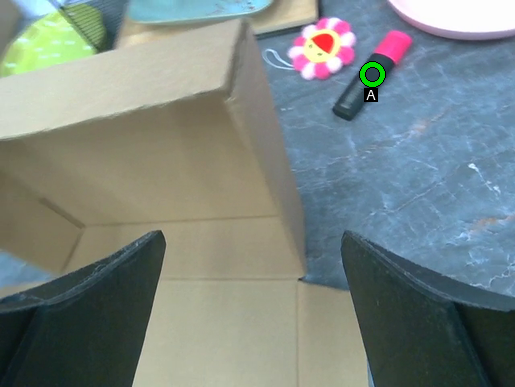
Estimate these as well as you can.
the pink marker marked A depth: 30.5 cm
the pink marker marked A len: 10.7 cm
